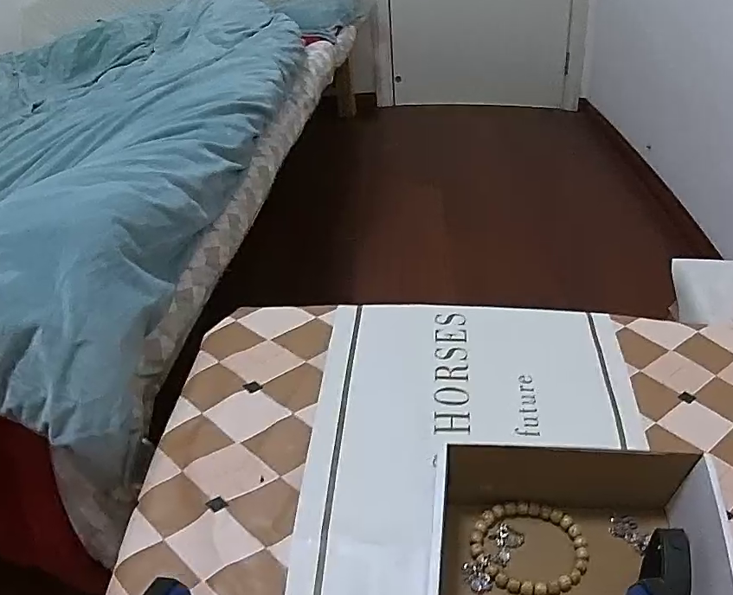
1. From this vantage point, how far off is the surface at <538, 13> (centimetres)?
Approximately 205.1 cm.
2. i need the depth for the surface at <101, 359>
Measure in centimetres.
Approximately 40.7 cm.
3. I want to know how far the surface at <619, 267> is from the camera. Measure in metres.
Approximately 1.326 m.
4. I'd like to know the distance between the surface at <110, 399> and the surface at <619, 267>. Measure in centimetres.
Approximately 129.1 cm.
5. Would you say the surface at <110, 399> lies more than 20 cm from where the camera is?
Yep.
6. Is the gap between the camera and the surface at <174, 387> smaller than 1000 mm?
Yep.
